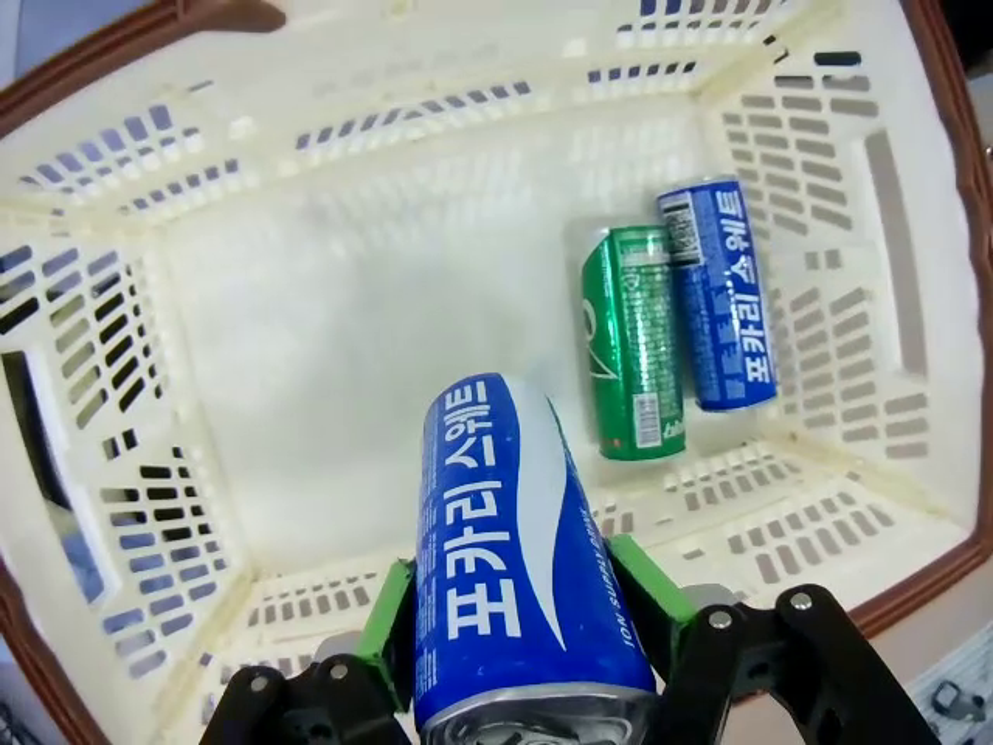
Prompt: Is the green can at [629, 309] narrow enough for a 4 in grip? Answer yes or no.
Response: Yes

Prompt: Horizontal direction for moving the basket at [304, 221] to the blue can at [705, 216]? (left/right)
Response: Right

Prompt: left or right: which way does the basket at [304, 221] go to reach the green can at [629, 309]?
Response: Right

